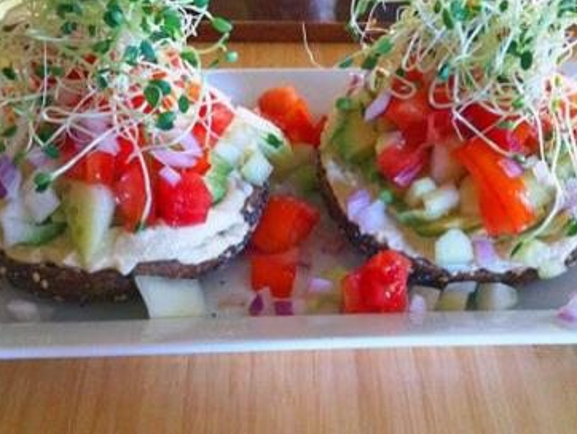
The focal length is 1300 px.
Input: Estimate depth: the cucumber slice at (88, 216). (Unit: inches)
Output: 15.5 inches
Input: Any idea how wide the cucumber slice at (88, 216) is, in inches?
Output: 0.6 inches
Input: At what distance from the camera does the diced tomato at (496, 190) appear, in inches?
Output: 15.7 inches
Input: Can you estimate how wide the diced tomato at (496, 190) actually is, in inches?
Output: 0.6 inches
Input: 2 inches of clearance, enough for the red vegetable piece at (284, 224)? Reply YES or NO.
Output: YES
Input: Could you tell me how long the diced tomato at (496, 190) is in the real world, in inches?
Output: 1.3 inches
